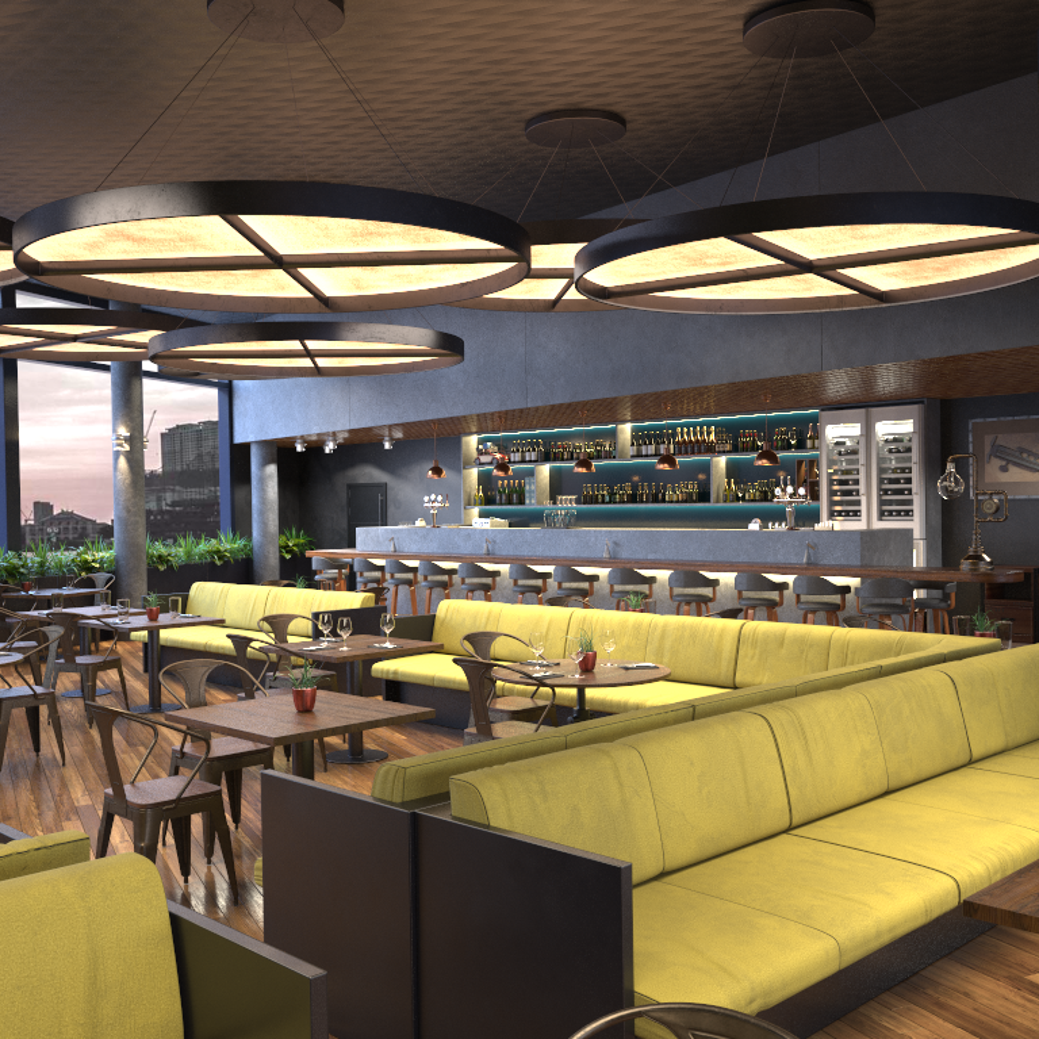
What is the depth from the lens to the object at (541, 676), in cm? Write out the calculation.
Opposite edges: (527, 677), (564, 675)
True size parallel to the image plane ≈ 20.1 cm
Apparent size = sqrt((564 - 527)^2 + (677 - 675)^2) = 37 px
Focal length ≈ 1200 px
Depth = focal length * true size / apparent size = 1200 * 20.1 / 37 = 651.9 cm
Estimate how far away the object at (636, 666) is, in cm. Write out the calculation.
Opposite edges: (618, 667), (656, 665)
True size parallel to the image plane ≈ 22.0 cm
Apparent size = sqrt((656 - 618)^2 + (667 - 665)^2) = 38 px
Depth = focal length * true size / apparent size = 1200 * 22.0 / 38 = 694.7 cm
